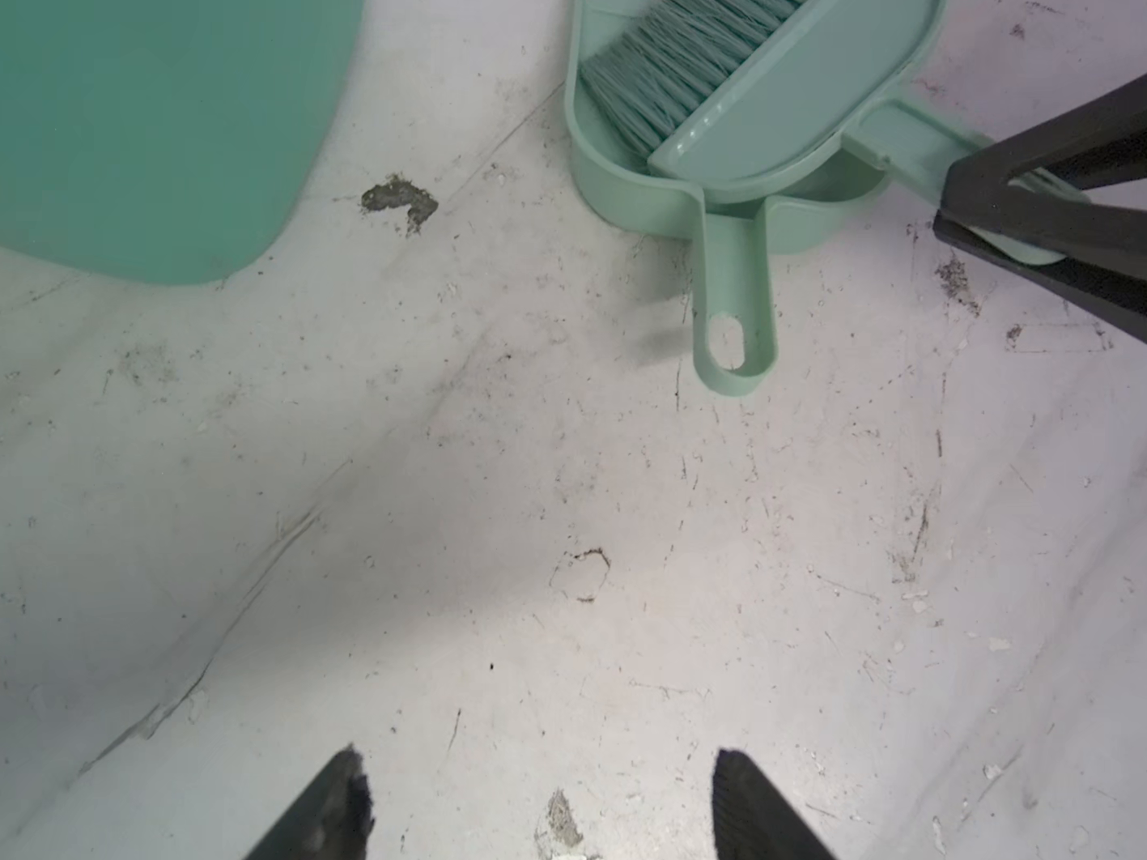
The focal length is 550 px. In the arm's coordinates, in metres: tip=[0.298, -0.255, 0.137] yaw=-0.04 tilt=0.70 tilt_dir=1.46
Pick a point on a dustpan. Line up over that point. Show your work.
Dustpan: at (631, 197)
Going straight down, the gripper lands at: (521, 693)
Gap right in the picture: about 0.044 m
Gap up in the picture: about 0.182 m
Picture right, in the arm's axes = (cos(yaw), sin(yaw)) = (cos(-0.04), sin(-0.04)) = (0.999, -0.040)
Picture up, in the arm's axes = (-sin(yaw), cos(yaw)) = (0.040, 0.999)
Move = gap right * picture right + gap up * picture up = 0.044 * (0.999, -0.040) + 0.182 * (0.040, 0.999) = (0.051, 0.180) m
New position = tip + move = (0.298, -0.255) + (0.051, 0.180) = (0.349, -0.075) m
Length of the move = sqrt(0.051^2 + 0.180^2) = 0.187 m
Lined up before moving (within 0.02 m)? 0.187 >= 0.02, so no
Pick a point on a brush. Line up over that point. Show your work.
Brush: at (775, 79)
Going straight down, the gripper lands at: (521, 693)
Gap right in the picture: about 0.096 m
Gap up in the picture: about 0.215 m
Picture right, in the arm's axes = (cos(yaw), sin(yaw)) = (cos(-0.04), sin(-0.04)) = (0.999, -0.040)
Picture up, in the arm's axes = (-sin(yaw), cos(yaw)) = (0.040, 0.999)
Move = gap right * picture right + gap up * picture up = 0.096 * (0.999, -0.040) + 0.215 * (0.040, 0.999) = (0.105, 0.211) m
New position = tip + move = (0.298, -0.255) + (0.105, 0.211) = (0.403, -0.044) m
Length of the move = sqrt(0.105^2 + 0.211^2) = 0.236 m
Lined up before moving (within 0.02 m)? 0.236 >= 0.02, so no
